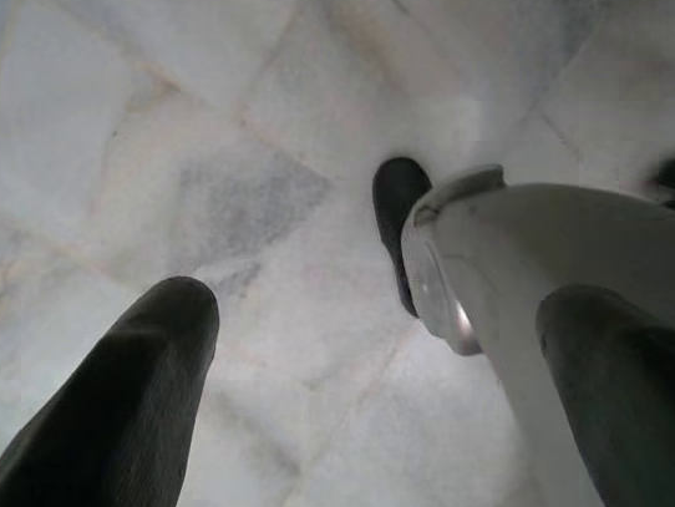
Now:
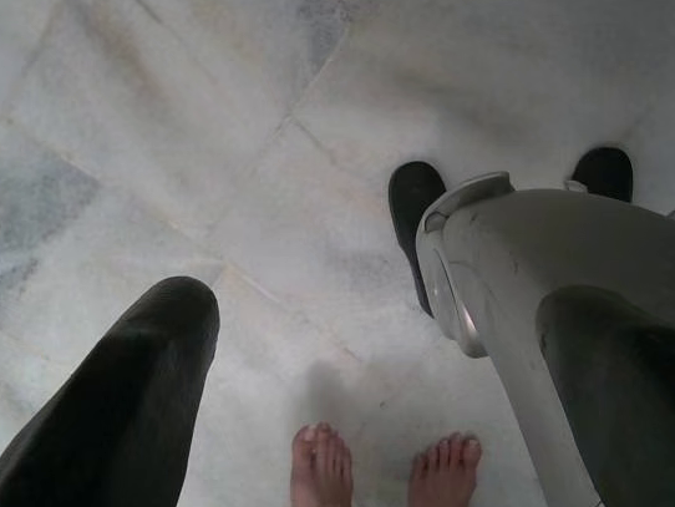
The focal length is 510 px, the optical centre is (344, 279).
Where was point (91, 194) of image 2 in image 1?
[321, 195]
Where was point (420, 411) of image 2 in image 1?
hidden
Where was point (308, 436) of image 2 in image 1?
hidden
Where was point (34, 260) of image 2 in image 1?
[256, 265]
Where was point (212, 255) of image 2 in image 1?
hidden
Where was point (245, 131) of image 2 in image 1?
[490, 125]
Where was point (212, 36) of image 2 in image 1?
[462, 28]
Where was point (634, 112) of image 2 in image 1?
out of view
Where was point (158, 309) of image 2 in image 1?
on the gripper
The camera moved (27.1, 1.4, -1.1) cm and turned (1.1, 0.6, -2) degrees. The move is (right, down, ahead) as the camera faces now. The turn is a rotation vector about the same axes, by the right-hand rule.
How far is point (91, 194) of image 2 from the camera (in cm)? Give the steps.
Match in image 1: (321, 195)
Lens distortion: small
Without the rotation = (321, 195) rotated by (-1.1, -0.6, 2) degrees = (318, 204)
Shift in x = 318 − 91 = 227 px
Pixels from centre = 318 − 344 = -26 px
Depth = (focal length × move right − pixels from centre × move ahead) / shift = (510 × 27.1 − (-26) × (-1.1)) / 227 = (13821 − 28.6) / 227 = 13792.4 / 227 = 60.8 cm
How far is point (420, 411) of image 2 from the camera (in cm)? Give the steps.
Match in image 1: hidden, so can't triangulate
Estimated depth ≈ 65.7 cm
